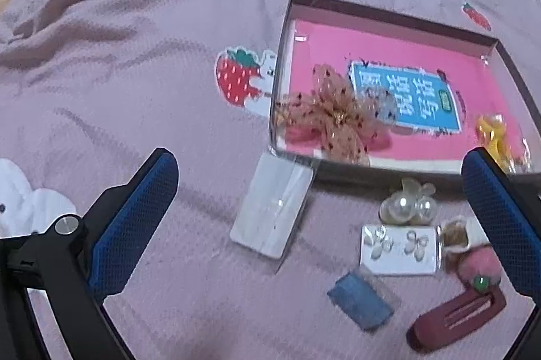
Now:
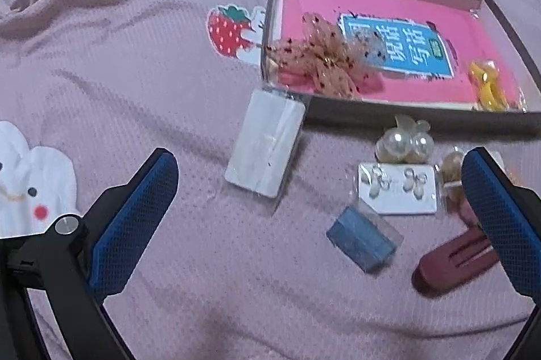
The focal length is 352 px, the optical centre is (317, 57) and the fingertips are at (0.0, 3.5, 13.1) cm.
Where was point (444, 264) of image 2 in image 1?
[438, 325]
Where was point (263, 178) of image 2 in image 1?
[268, 240]
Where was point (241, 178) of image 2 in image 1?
[246, 238]
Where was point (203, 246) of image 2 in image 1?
[206, 299]
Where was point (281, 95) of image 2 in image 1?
[289, 159]
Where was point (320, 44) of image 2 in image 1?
[330, 100]
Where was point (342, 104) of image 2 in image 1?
[349, 168]
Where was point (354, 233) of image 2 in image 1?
[355, 297]
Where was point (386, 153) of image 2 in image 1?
[390, 217]
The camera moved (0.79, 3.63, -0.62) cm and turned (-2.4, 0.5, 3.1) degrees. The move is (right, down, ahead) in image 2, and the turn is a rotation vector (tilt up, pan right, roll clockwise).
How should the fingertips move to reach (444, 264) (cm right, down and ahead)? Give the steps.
Same point in image 1: (438, 325)
Lens distortion: too large to triangulate
Depth ≈ 20.1 cm
Right of the camera ≈ 8.8 cm
Down from the camera ≈ 14.4 cm
From the fingertips = (right, down, depth) − fingertips = (8.8, 14.4, 20.1) − (0.0, 3.5, 13.1) = (8.8, 10.9, 7.0) cm
Between the fingers? no
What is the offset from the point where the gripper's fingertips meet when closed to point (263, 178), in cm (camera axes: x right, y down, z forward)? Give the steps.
Same point in image 1: (268, 240)
Lens distortion: too large to triangulate
Depth ≈ 23.1 cm
Right of the camera ≈ -3.7 cm
Down from the camera ≈ 8.4 cm
From the fingertips = (right, down, depth) − fingertips = (-3.7, 8.4, 23.1) − (0.0, 3.5, 13.1) = (-3.7, 4.9, 10.0) cm
Between the fingers? no
